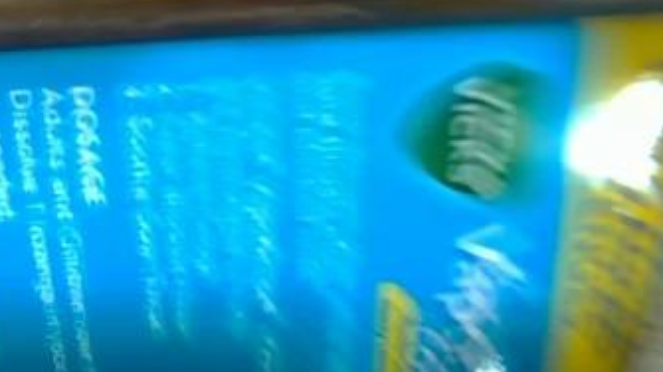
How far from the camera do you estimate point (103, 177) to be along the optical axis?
0.06 meters

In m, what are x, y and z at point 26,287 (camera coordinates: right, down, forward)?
(-0.031, 0.010, 0.061)

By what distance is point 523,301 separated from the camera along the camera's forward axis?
6.7 centimetres

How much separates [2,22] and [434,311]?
5.9 cm

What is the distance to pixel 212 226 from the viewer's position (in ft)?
0.20

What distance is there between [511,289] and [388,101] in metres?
0.02

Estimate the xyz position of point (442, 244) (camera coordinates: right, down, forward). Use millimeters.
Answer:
(10, 6, 64)

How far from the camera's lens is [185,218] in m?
0.06

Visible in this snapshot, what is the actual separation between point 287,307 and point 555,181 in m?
0.03

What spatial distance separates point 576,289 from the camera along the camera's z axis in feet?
0.22

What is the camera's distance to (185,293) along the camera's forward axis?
6.3 centimetres

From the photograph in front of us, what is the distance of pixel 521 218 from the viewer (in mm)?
64

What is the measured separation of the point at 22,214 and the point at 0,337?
0.01m

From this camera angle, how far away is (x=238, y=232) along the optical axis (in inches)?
2.40

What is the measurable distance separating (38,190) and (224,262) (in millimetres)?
19

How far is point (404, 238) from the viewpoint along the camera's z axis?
0.06 meters

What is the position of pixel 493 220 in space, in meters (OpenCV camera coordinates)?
(0.015, 0.003, 0.064)

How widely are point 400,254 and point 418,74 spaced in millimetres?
17
